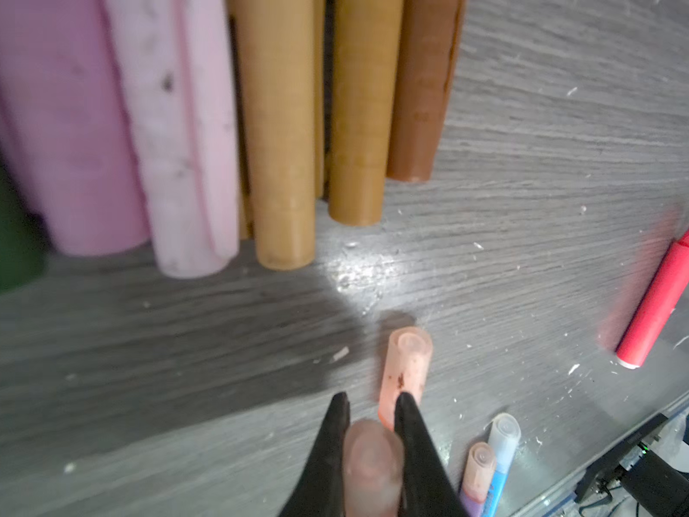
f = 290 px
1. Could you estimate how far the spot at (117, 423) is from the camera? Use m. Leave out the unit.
0.079
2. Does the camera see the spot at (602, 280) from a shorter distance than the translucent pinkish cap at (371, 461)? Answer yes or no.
No.
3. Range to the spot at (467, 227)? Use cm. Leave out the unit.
9.7
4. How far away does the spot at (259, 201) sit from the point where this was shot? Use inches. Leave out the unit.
2.3
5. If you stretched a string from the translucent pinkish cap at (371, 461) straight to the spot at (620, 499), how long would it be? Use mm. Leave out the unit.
593
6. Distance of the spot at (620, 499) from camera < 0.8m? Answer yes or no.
Yes.
